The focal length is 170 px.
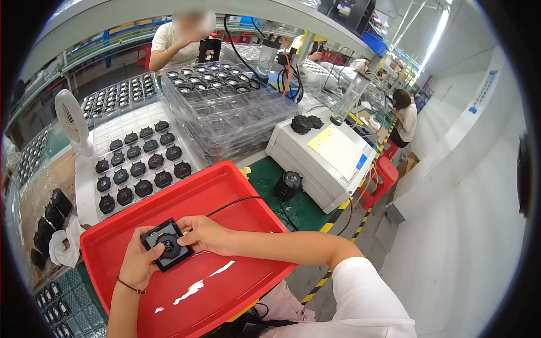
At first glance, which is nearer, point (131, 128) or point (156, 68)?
point (131, 128)

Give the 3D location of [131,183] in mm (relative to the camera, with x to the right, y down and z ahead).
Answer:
(-341, 24, 342)

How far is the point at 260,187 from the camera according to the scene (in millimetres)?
497

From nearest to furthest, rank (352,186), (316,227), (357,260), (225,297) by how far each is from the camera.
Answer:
(357,260) → (225,297) → (352,186) → (316,227)

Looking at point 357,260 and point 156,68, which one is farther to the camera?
point 156,68

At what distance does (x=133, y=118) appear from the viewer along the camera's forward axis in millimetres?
467

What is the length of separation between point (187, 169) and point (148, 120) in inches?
11.01

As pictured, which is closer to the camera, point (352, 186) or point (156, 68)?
point (352, 186)

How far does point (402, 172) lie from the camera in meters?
1.882

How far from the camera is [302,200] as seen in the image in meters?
0.497

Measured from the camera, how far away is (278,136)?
0.479 m

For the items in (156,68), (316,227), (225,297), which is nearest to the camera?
(225,297)

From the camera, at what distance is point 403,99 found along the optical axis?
146.6 centimetres

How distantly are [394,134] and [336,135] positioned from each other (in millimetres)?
1966

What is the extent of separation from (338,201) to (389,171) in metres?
1.340

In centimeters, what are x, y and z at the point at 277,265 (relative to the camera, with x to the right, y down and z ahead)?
(2.4, 19.3, 32.9)

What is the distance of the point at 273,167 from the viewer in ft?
1.758

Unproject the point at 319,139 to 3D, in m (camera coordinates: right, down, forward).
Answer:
(0.155, -0.100, 0.478)

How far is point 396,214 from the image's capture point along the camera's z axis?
5.202 ft

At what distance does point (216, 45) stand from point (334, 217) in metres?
0.919

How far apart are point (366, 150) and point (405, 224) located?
1887 mm

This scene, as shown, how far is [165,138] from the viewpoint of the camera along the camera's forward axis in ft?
1.492

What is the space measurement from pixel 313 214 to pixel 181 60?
3.821 feet
